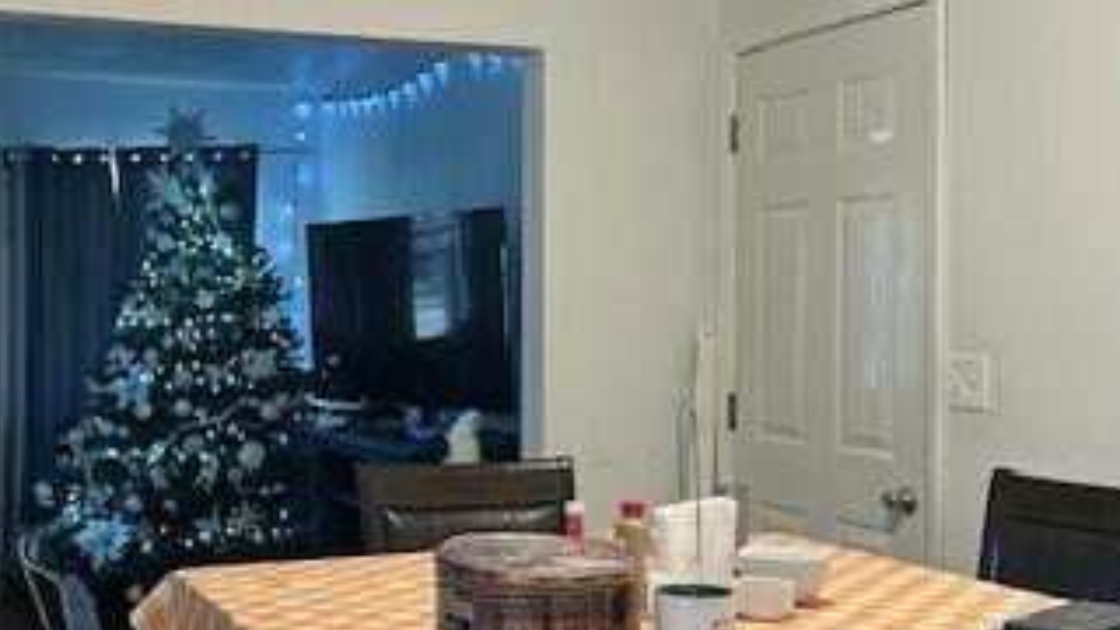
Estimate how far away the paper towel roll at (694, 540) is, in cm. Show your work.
Opposite edges: (695, 498), (696, 583)
Real span ≈ 12.3 cm
Apparent span = √((696 − 695)² + (583 − 498)²) = 85 px
Focal length ≈ 1580 px
Depth = focal length × real span ÷ apparent span = 1580 × 12.3 ÷ 85 = 228.6 cm
